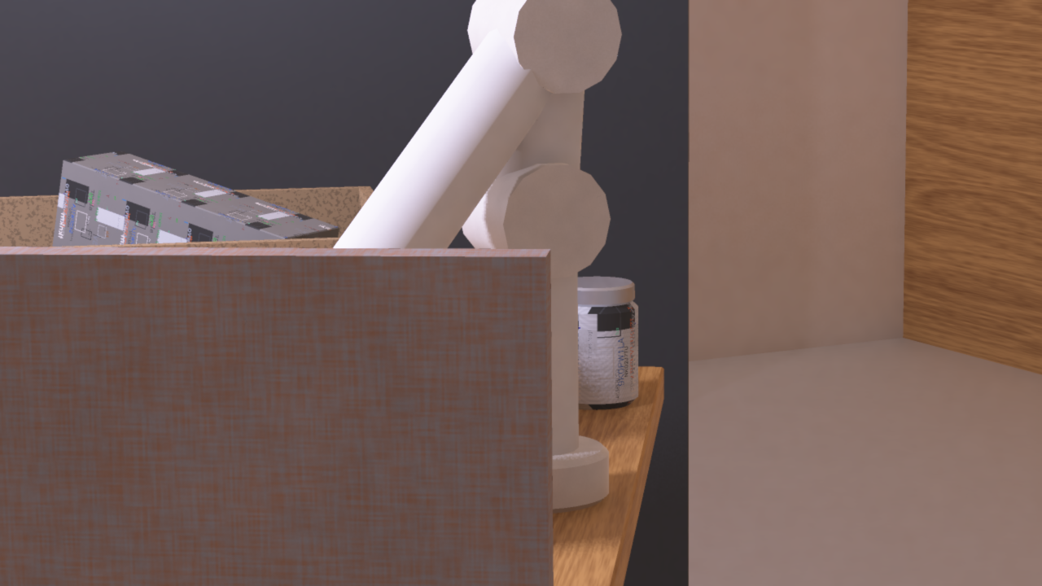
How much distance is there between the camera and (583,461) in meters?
1.68

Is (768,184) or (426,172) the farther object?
(768,184)

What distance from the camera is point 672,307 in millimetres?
2477

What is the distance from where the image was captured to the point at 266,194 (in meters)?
2.04

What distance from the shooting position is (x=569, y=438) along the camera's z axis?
1.70 metres

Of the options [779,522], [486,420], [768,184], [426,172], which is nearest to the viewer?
[486,420]

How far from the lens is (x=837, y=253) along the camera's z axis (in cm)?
619.3

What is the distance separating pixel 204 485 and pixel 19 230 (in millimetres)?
1083

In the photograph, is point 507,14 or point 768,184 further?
point 768,184

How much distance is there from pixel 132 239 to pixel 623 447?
392mm

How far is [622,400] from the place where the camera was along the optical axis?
6.563 feet

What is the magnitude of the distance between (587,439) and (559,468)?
0.07 meters

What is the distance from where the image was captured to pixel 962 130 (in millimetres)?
6029

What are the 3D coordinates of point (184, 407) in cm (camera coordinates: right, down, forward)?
(-12.9, 4.4, 96.6)

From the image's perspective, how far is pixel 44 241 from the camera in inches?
79.30

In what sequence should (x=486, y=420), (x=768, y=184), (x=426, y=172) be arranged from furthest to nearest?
(x=768, y=184)
(x=426, y=172)
(x=486, y=420)

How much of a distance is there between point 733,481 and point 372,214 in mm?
3333

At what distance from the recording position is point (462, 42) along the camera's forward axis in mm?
2455

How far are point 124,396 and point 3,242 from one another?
3.533ft

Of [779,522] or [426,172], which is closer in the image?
[426,172]

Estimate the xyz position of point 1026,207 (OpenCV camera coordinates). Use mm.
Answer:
(1169, -197, 5835)

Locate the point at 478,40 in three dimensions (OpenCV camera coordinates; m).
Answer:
(-0.029, -0.169, 1.685)

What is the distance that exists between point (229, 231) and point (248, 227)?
0.02 meters
